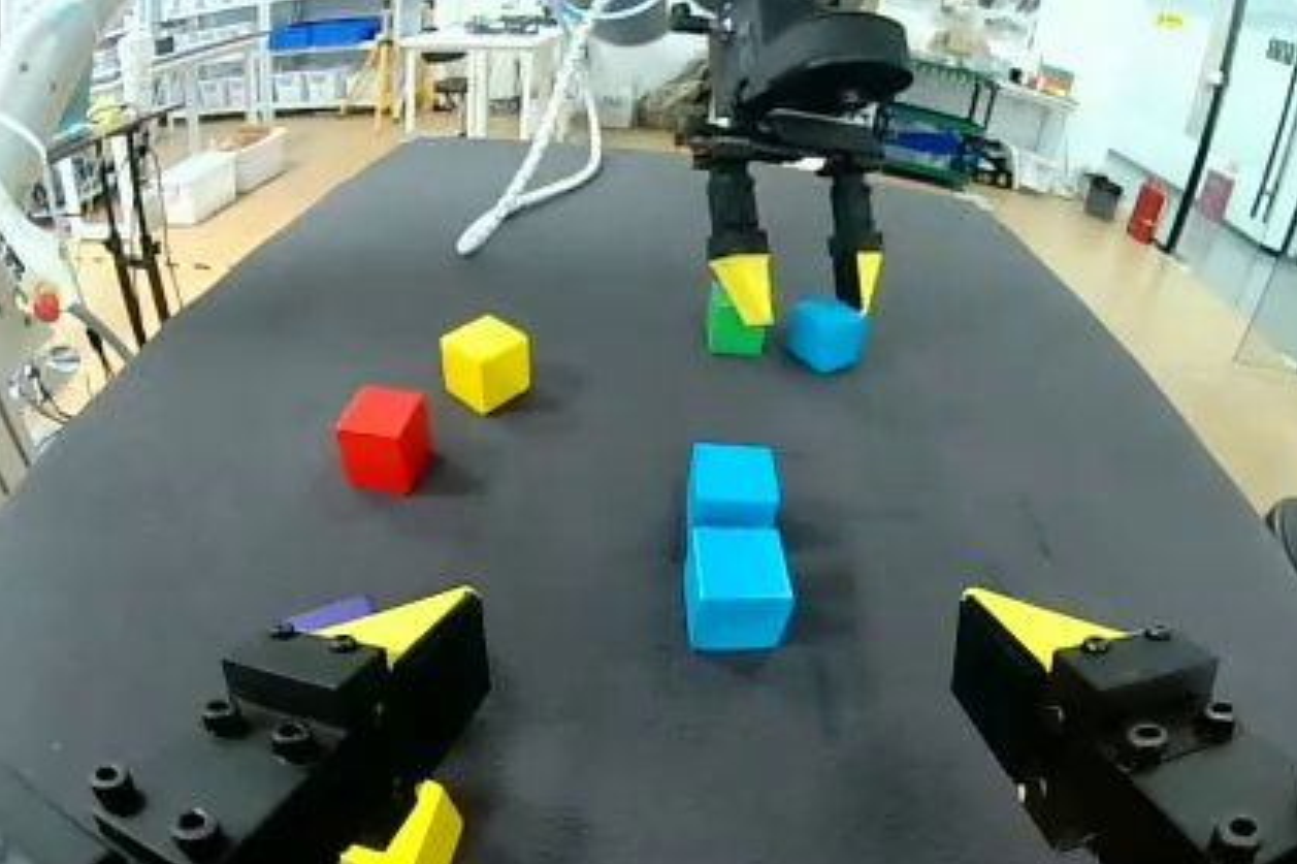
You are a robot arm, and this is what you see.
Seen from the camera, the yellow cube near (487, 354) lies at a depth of 27.4 cm.
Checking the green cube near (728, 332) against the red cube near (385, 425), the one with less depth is the red cube.
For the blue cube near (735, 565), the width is 3.2 cm.
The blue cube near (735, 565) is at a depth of 20.0 cm.
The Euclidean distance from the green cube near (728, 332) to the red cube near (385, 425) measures 18.8 cm.
